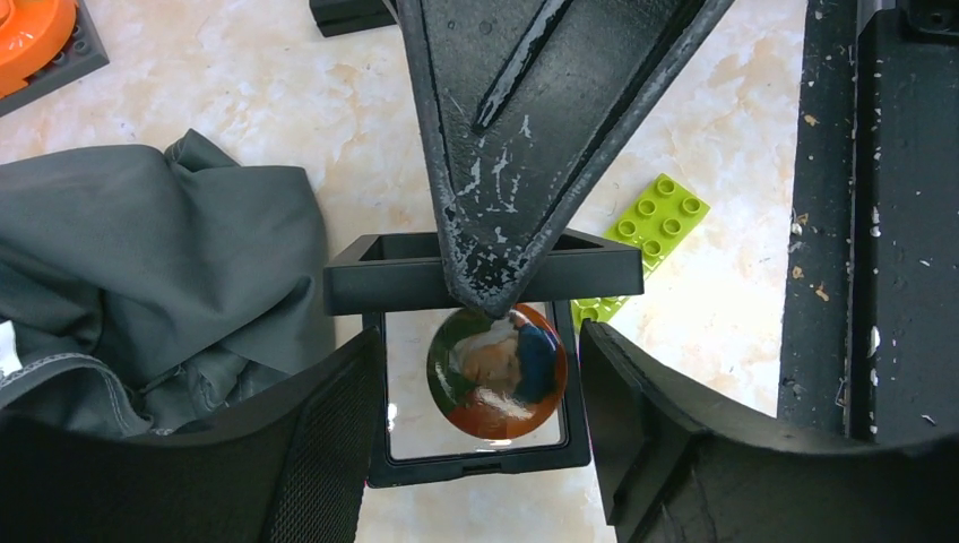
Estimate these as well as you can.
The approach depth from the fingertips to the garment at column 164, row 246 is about 2.8 inches.
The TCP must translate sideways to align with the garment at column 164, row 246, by 5.9 inches left.
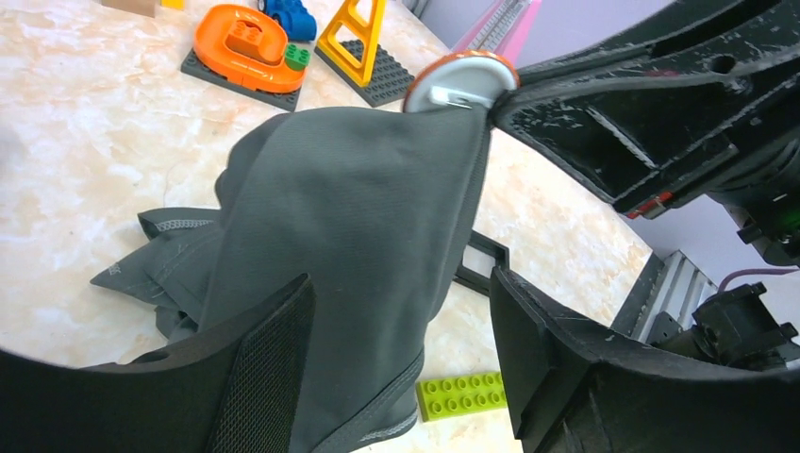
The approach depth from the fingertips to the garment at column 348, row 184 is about 0.9 inches.
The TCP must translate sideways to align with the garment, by 0.8 inches left.
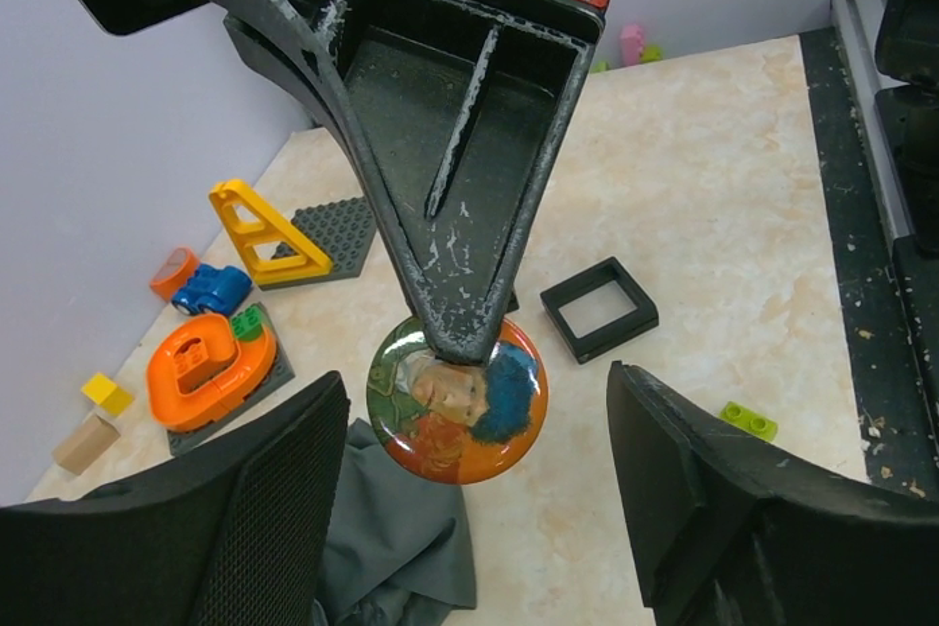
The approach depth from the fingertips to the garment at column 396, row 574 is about 0.7 inches.
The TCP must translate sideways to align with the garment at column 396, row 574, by 2.0 inches left.
